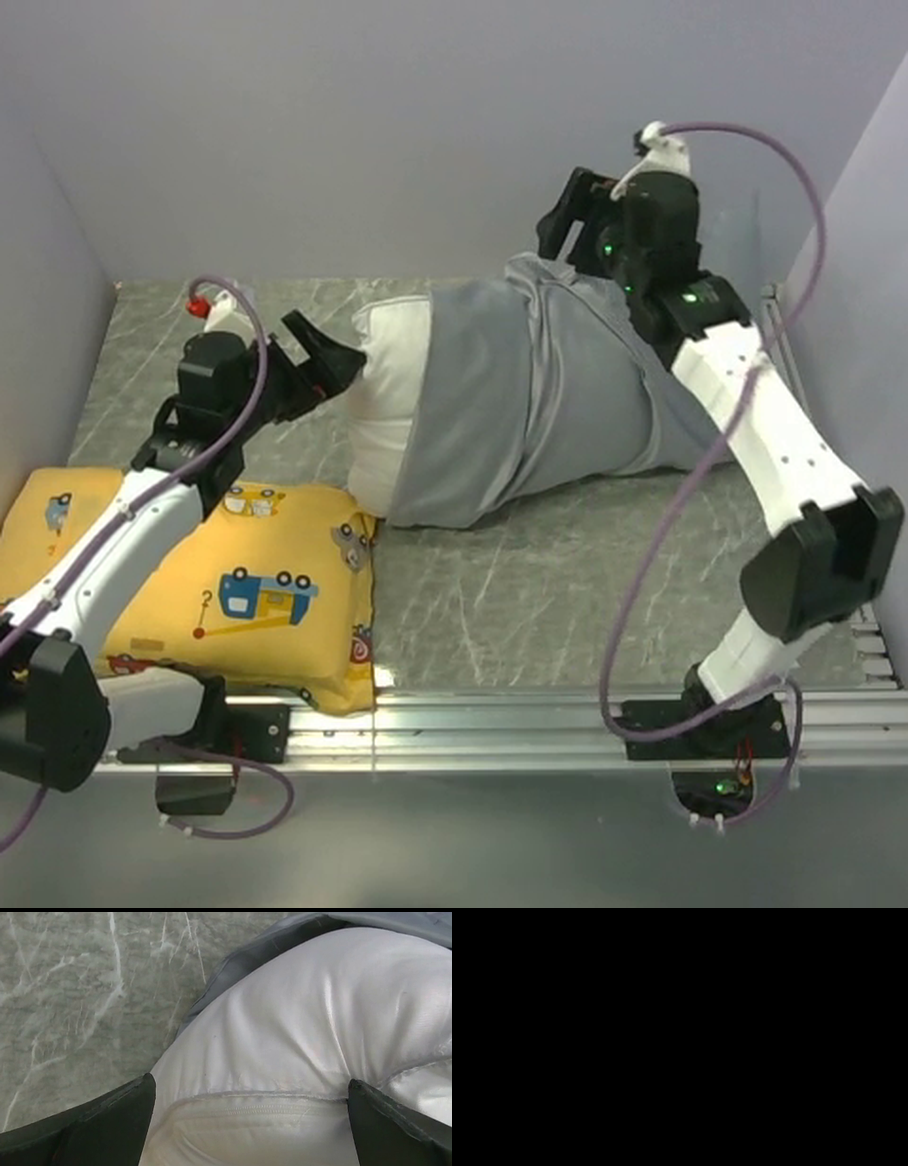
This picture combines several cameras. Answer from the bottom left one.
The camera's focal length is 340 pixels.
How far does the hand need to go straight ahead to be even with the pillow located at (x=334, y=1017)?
approximately 2.5 centimeters
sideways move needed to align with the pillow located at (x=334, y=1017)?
right by 3.7 centimeters
